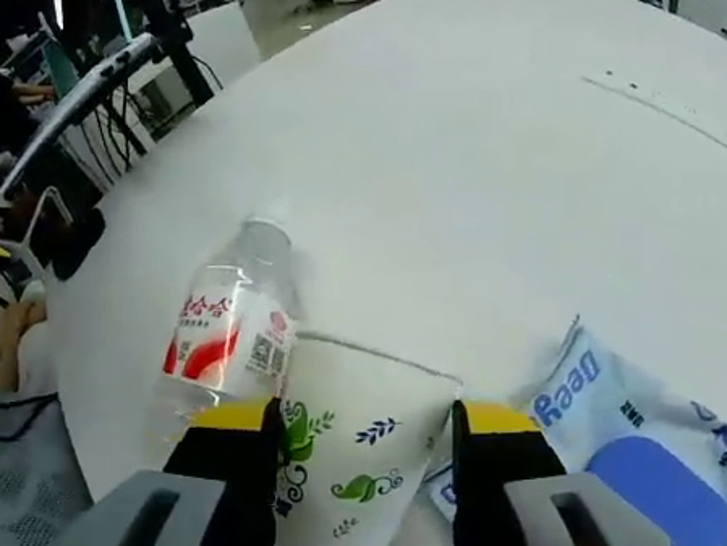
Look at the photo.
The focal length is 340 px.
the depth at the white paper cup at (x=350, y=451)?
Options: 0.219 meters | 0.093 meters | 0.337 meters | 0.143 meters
0.093 meters
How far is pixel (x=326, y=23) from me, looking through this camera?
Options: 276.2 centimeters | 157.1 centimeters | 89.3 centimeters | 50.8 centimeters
276.2 centimeters
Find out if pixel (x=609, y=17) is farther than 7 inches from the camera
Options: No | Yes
Yes
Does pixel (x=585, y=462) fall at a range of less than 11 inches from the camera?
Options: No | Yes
Yes
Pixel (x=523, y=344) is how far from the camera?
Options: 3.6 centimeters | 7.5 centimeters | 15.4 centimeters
15.4 centimeters
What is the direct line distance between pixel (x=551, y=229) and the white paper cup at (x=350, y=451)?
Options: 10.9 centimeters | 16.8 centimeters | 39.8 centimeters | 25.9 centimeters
16.8 centimeters
